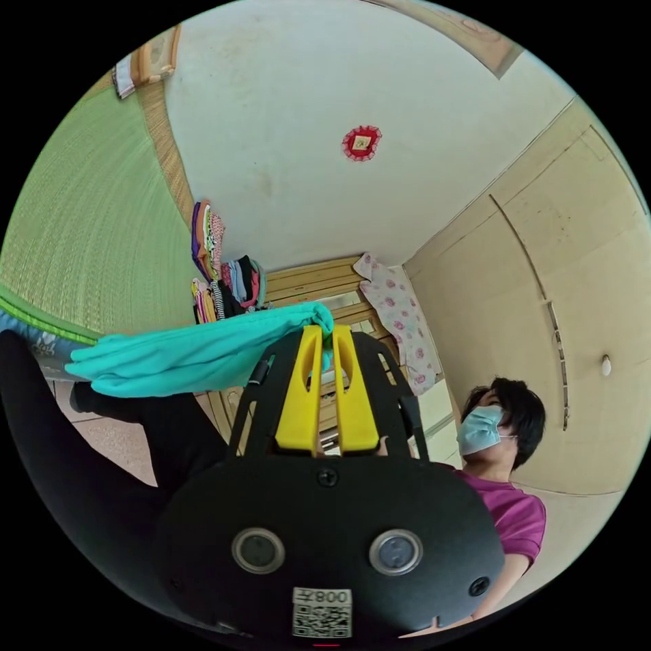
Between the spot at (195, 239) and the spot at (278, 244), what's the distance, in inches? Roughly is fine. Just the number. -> 58
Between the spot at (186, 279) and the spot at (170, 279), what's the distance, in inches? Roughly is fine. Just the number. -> 11
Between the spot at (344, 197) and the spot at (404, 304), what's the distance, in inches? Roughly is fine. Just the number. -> 89
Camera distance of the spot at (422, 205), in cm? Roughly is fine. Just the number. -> 243
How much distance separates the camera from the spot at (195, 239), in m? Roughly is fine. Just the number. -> 1.46
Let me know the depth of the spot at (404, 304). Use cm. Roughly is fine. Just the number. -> 354
